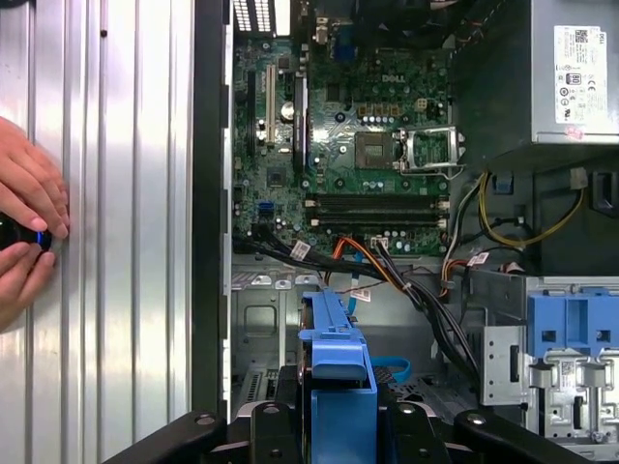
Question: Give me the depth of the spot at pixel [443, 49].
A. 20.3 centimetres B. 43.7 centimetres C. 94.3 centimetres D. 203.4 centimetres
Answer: B.

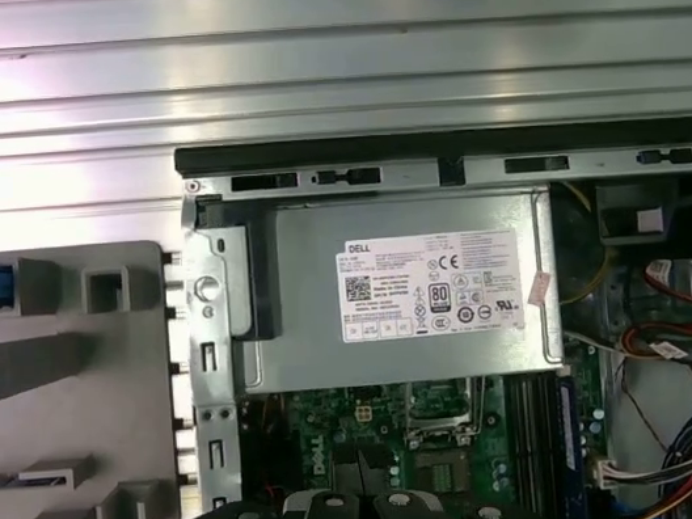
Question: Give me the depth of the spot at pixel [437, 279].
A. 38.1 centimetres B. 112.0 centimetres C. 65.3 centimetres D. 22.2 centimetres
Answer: D.

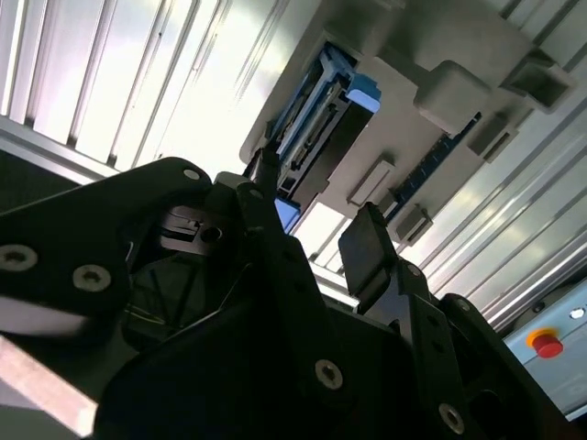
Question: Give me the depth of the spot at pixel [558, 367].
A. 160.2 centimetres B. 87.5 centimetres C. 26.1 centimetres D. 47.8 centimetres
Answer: D.

